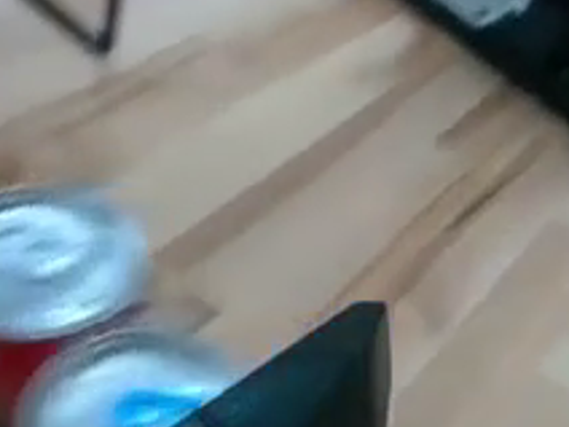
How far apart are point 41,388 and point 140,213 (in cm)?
21.3

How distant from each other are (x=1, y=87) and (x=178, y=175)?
0.324 ft

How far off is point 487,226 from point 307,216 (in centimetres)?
10.6

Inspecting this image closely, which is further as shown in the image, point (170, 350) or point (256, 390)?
point (170, 350)

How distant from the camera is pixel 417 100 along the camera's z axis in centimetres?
54.9

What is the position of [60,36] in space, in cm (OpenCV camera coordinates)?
(-11.8, -9.7, 51.2)

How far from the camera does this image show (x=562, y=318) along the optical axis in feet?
1.516

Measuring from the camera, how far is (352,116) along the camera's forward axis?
0.525m

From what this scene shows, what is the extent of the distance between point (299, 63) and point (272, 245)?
0.143 meters

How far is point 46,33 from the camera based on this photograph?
20.09 inches

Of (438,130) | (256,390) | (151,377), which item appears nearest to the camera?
(256,390)

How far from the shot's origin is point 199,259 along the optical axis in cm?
43.8

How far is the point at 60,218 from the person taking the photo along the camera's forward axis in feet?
0.929

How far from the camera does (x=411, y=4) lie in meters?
0.610

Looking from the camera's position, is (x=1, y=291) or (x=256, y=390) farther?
(x=1, y=291)

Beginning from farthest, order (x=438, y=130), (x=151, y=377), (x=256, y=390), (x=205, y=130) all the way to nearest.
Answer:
(x=438, y=130)
(x=205, y=130)
(x=151, y=377)
(x=256, y=390)

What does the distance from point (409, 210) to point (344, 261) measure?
5.6cm

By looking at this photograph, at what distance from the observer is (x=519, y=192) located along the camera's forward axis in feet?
1.699

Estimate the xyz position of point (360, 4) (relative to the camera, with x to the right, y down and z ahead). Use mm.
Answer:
(54, -144, 599)

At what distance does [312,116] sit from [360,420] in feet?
1.422

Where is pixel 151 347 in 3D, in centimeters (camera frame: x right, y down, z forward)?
(-3.4, 3.6, 25.0)

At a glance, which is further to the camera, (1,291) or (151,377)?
(1,291)

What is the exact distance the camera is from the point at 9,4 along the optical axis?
519mm
